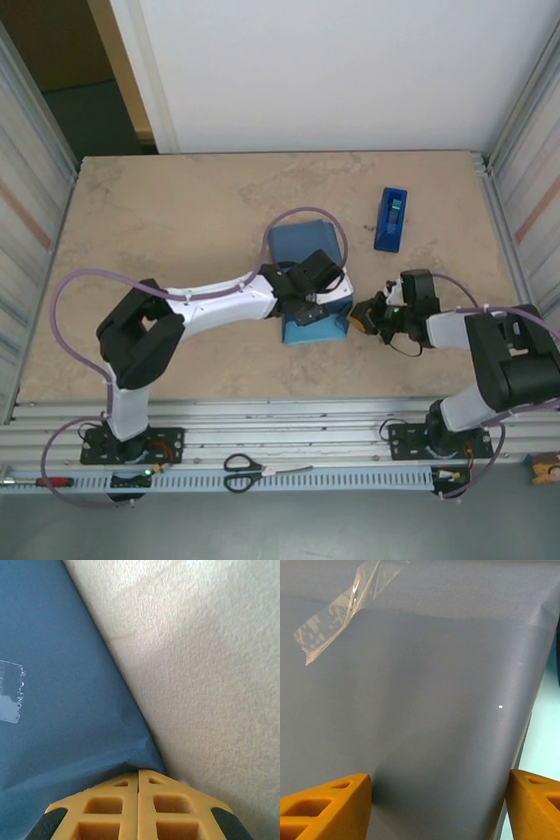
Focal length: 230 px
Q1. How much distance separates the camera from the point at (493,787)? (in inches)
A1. 2.9 in

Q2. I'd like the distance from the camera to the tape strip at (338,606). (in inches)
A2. 4.0 in

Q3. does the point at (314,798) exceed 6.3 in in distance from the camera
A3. no

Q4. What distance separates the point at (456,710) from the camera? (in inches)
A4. 3.1 in

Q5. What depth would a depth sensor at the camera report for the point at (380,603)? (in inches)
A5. 3.6 in

